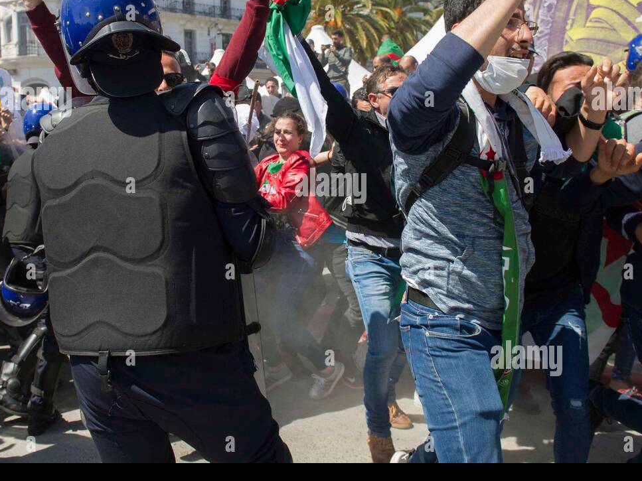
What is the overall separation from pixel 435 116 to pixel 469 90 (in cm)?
39

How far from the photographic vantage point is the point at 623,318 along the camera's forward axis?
3063 millimetres

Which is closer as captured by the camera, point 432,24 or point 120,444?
point 120,444

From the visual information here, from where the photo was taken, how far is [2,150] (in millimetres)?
5306

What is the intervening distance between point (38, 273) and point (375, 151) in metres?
1.79

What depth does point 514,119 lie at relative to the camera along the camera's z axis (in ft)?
7.90

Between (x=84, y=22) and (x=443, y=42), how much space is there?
3.63 feet

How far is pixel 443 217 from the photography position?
86.8 inches

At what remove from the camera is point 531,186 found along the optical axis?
8.13 ft

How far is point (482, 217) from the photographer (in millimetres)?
2199

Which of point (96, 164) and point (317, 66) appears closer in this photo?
point (96, 164)

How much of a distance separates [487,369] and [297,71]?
1677 millimetres

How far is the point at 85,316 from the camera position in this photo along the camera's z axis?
199cm

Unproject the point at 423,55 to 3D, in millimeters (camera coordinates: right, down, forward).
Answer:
(1143, -2069, 6984)

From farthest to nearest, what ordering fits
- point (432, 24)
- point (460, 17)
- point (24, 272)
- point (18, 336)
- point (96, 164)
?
point (432, 24), point (18, 336), point (24, 272), point (460, 17), point (96, 164)

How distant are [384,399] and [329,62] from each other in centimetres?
759

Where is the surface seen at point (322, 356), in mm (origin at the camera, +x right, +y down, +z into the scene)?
(11, 879, 4842)

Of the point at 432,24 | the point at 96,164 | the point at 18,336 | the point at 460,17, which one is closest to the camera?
the point at 96,164

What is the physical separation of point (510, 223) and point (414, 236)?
0.34 m

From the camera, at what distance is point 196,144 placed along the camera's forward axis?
1.92 metres

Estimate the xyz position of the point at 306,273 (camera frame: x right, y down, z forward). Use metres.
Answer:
(-0.11, 0.25, 4.78)

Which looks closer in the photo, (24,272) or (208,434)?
(208,434)

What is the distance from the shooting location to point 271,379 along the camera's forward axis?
502 centimetres
